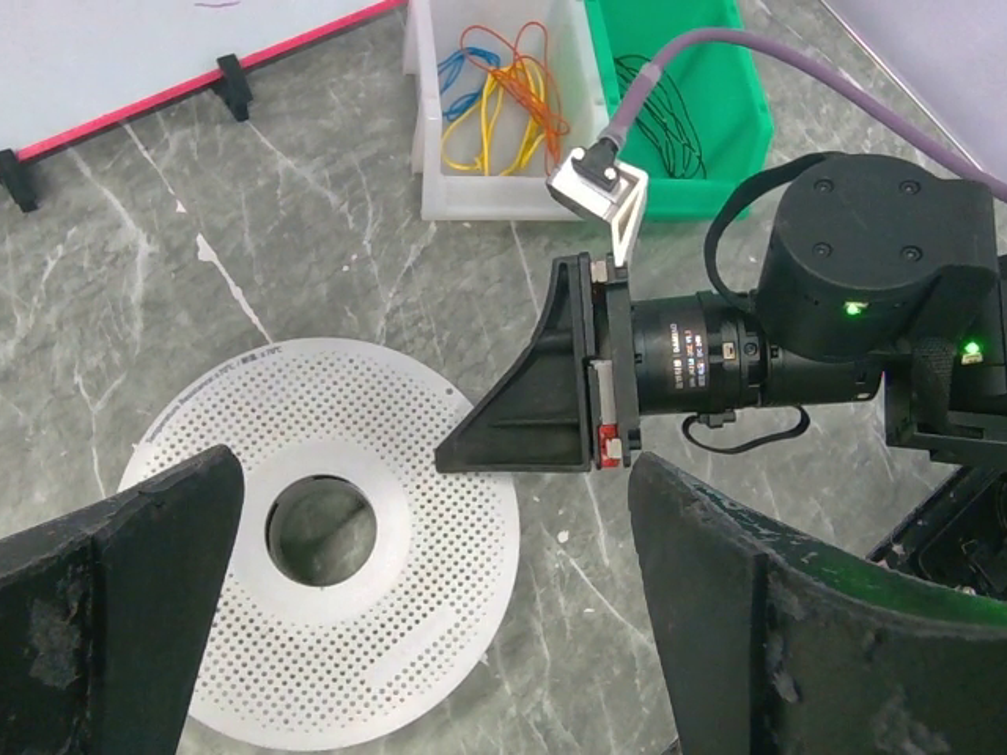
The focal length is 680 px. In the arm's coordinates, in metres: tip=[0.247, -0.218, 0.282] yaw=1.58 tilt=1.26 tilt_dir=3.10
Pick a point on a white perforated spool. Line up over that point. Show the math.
White perforated spool: pixel (335, 659)
Going straight down, the gripper lands at: (374, 563)
Gap right in the image ≈ -0.015 m
Gap up in the image ≈ -0.046 m
Image right, in the arm's axes = (cos(yaw), sin(yaw)) = (cos(1.58), sin(1.58)) = (-0.009, 1.000)
Image up, in the arm's axes = (-sin(yaw), cos(yaw)) = (-1.000, -0.009)
Move = gap right × image right + gap up × image up = -0.015 × (-0.009, 1.000) + (-0.046) × (-1.000, -0.009) = (0.046, -0.015) m
Target = tip + move = (0.247, -0.218) + (0.046, -0.015) = (0.293, -0.233) m
Length of the move = √(0.046² + (-0.015)²) = 0.048 m
Lined up before the move (within 0.02 m)? 0.048 ≥ 0.02, so no
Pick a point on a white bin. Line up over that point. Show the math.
White bin: pixel (460, 195)
Going straight down, the gripper lands at: (374, 563)
Gap right in the image ≈ 0.043 m
Gap up in the image ≈ 0.240 m
Image right, in the arm's axes = (cos(yaw), sin(yaw)) = (cos(1.58), sin(1.58)) = (-0.009, 1.000)
Image up, in the arm's axes = (-sin(yaw), cos(yaw)) = (-1.000, -0.009)
Move = gap right × image right + gap up × image up = 0.043 × (-0.009, 1.000) + 0.240 × (-1.000, -0.009) = (-0.240, 0.041) m
Target = tip + move = (0.247, -0.218) + (-0.240, 0.041) = (0.007, -0.177) m
Length of the move = √((-0.240)² + 0.041²) = 0.243 m
Lined up before the move (within 0.02 m)? 0.243 ≥ 0.02, so no
